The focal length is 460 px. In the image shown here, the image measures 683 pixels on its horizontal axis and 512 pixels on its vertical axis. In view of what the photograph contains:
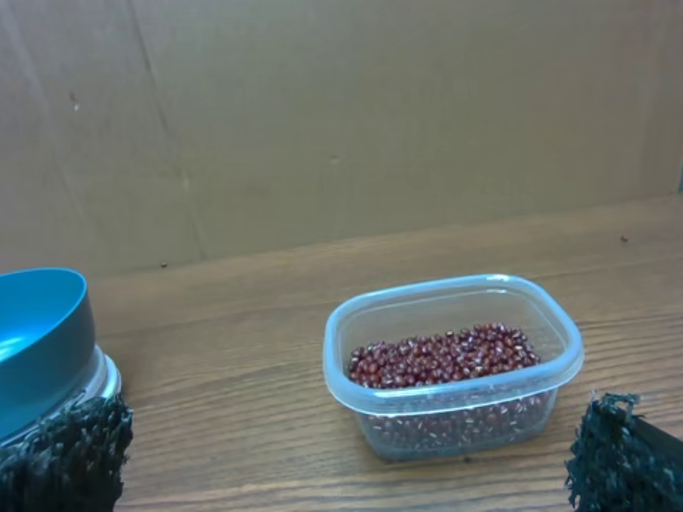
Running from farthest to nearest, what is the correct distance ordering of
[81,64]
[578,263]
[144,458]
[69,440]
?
[81,64]
[578,263]
[144,458]
[69,440]

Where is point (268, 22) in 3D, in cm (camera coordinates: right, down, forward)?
(-8.1, -26.1, 51.5)

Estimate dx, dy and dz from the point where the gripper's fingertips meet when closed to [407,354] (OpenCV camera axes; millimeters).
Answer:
(45, 37, 236)

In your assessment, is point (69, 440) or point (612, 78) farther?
point (612, 78)

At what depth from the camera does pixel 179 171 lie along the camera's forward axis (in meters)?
0.588

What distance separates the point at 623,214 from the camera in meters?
0.583

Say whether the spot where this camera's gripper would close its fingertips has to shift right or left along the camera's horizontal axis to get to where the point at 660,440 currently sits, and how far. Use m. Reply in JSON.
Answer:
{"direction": "right", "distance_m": 0.049}

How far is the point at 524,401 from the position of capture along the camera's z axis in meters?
0.267

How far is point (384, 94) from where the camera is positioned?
0.554 meters

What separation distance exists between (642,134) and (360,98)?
37.2 cm

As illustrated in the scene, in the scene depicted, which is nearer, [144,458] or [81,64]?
[144,458]

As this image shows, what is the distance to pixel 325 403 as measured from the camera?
36.1 cm

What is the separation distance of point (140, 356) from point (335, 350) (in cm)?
24.9

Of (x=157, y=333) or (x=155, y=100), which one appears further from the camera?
(x=155, y=100)

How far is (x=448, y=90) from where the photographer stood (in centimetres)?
55.3

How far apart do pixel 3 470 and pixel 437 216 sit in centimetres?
59.6

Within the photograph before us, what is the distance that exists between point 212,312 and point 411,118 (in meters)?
0.330

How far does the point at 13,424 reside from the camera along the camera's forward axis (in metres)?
0.312

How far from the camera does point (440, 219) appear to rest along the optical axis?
0.630m

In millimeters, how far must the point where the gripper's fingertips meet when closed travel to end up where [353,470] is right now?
232

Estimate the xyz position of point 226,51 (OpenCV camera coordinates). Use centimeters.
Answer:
(-13.0, -23.3, 52.8)

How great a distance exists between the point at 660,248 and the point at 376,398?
41.8 cm

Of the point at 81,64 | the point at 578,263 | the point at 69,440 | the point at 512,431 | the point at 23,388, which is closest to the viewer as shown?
the point at 69,440

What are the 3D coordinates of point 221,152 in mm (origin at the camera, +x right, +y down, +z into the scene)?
(-149, -129, 580)

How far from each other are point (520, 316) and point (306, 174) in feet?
1.130

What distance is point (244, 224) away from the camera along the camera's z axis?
623 mm

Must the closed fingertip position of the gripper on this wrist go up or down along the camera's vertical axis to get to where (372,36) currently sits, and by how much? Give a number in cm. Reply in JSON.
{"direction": "up", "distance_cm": 28.5}
